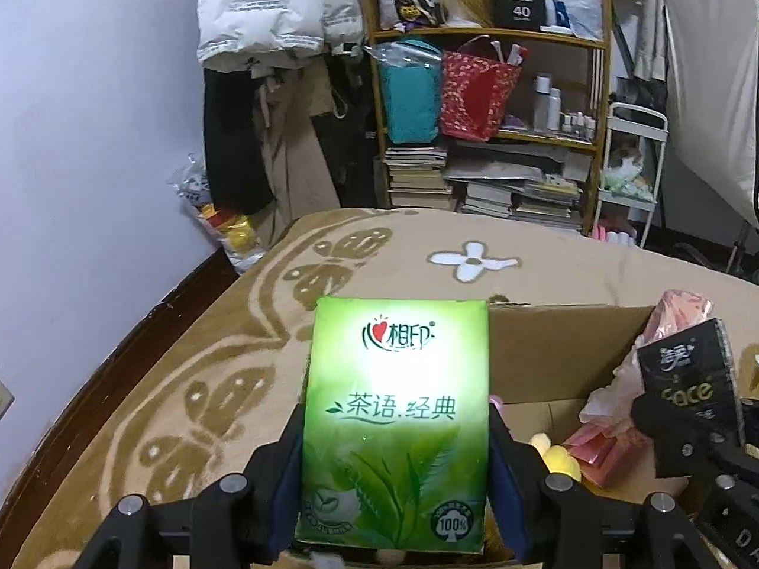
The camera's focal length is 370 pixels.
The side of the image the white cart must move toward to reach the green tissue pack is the left.
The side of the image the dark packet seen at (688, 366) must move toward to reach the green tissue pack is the left.
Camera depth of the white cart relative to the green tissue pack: farther.
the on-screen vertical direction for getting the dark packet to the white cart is up
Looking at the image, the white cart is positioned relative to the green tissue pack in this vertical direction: up.
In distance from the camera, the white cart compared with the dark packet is farther.
